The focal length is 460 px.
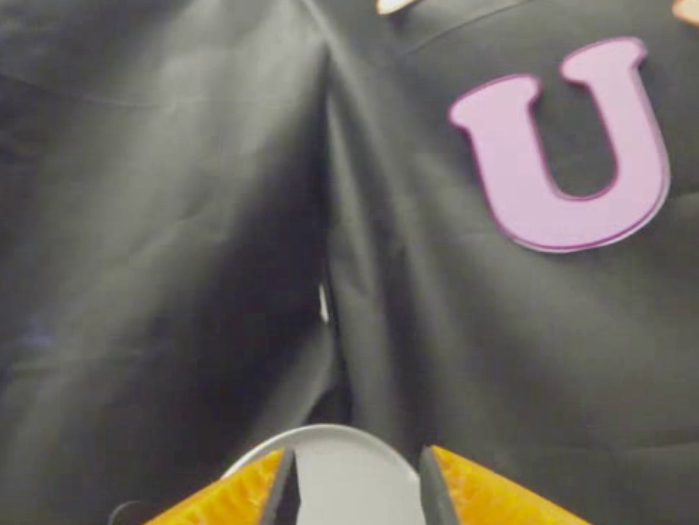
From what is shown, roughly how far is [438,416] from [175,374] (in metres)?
0.360

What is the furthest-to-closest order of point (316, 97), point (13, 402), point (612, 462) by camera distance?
point (316, 97)
point (612, 462)
point (13, 402)

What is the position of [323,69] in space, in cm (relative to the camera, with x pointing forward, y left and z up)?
(79.2, 5.2, 41.3)

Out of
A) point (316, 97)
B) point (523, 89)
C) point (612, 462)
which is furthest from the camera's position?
point (316, 97)

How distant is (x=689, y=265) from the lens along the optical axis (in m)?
0.444

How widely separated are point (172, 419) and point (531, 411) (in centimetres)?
44.3

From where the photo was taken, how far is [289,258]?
0.643 m

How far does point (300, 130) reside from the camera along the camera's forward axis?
706 mm

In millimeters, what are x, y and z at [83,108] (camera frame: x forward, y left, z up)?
(499, 354, 227)

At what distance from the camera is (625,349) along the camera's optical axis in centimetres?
48.0

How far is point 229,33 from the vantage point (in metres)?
0.729

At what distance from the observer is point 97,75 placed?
1.726 ft

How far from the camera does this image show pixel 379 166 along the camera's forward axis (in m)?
0.737

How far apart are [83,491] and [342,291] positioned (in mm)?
471

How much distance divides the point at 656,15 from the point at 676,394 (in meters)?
0.612

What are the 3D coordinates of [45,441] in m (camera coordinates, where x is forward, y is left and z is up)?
(0.361, 0.315, -0.215)

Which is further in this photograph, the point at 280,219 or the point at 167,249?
the point at 280,219

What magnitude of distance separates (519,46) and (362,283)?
493 mm

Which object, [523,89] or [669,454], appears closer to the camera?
[669,454]

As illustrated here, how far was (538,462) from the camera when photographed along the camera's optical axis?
523 mm

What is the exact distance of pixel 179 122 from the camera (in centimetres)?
59.0

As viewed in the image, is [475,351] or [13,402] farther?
[475,351]

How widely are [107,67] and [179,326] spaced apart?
1.420ft
